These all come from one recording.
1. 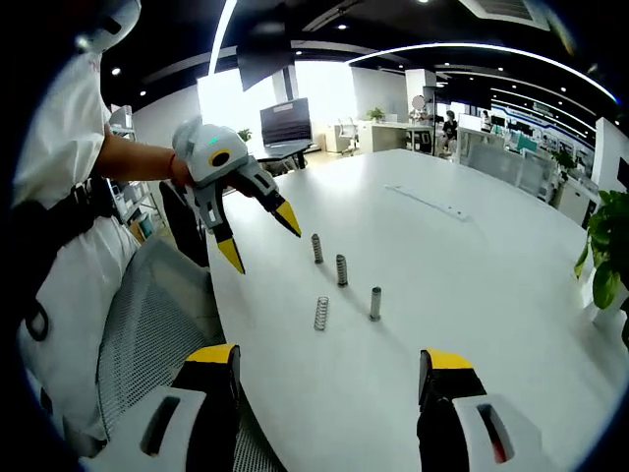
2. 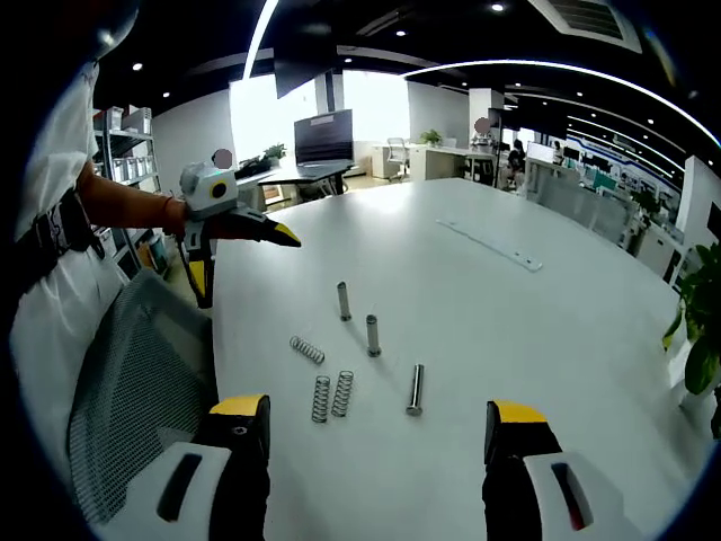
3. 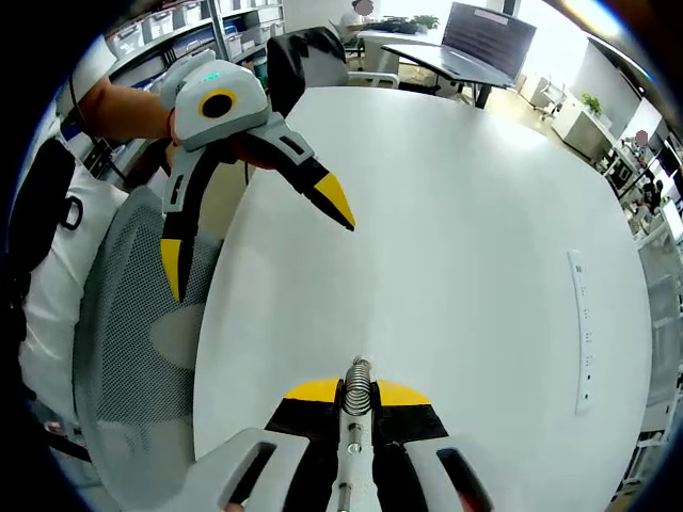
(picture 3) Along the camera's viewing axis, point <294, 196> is 0.305 metres out.
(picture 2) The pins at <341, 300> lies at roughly 0.315 metres from the camera.
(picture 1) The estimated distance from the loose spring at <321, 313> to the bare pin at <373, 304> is 0.080 metres.
